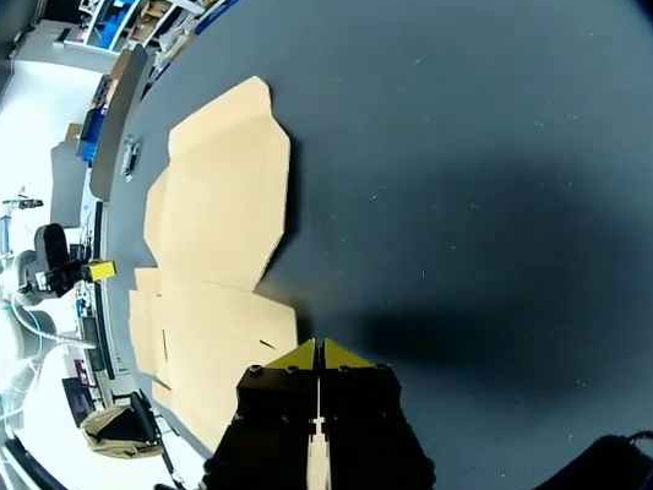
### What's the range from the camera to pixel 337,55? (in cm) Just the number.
15.2

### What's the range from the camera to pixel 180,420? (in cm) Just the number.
25.5

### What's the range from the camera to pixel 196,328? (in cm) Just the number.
22.7

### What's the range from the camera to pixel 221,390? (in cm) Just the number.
20.6

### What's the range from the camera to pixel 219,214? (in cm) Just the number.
20.7

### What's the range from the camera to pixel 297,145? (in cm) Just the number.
16.6

